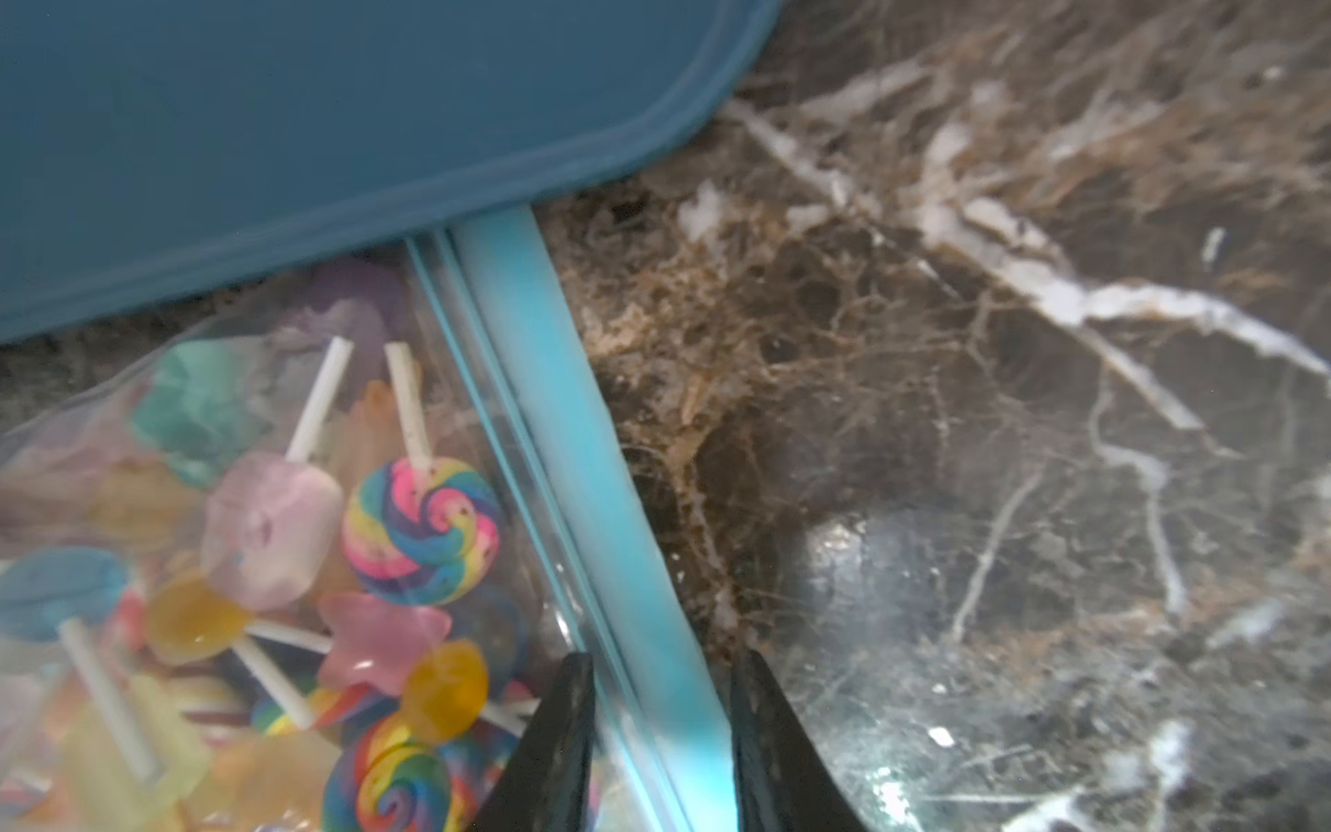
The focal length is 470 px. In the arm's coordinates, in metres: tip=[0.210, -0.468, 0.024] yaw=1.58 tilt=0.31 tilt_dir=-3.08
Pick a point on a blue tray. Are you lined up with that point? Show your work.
Blue tray: pixel (229, 140)
Spot straight below the gripper: (659, 667)
Gap right in the picture ≈ -0.073 m
Gap up in the picture ≈ 0.096 m
Picture right, in the arm's axes = (cos(yaw), sin(yaw)) = (cos(1.58), sin(1.58)) = (-0.009, 1.000)
Picture up, in the arm's axes = (-sin(yaw), cos(yaw)) = (-1.000, -0.009)
Move = gap right * picture right + gap up * picture up = -0.073 * (-0.009, 1.000) + 0.096 * (-1.000, -0.009) = (-0.095, -0.074) m
Goal = tip + move = (0.210, -0.468) + (-0.095, -0.074) = (0.115, -0.542) m
Distance to move = sqrt((-0.095)^2 + (-0.074)^2) = 0.120 m
Lined up (within 0.02 m)? 0.120 >= 0.02, so no
